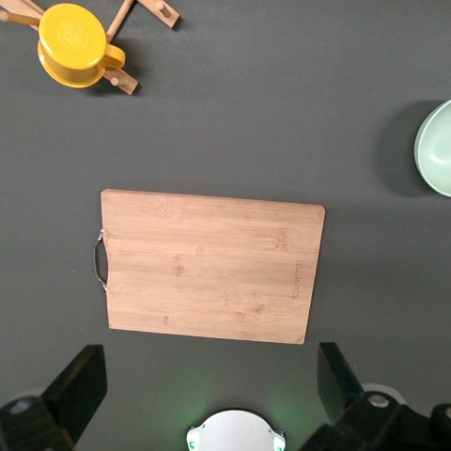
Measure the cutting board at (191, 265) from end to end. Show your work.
Actual span ≈ 32.4 cm
Edge pixels: (108, 259), (314, 275)
Span in pixels = √((314 − 108)² + (275 − 259)²) = 207 px
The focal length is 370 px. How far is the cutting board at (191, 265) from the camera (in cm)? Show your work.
Depth = focal length × actual span / span in pixels = 370 × 32.4 / 207 = 57.9 cm
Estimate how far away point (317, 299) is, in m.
0.592
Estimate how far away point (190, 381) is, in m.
0.654
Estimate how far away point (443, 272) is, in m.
0.571
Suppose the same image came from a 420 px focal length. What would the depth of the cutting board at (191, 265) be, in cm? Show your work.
Depth = focal length × actual span / span in pixels = 420 × 32.4 / 207 = 65.7 cm
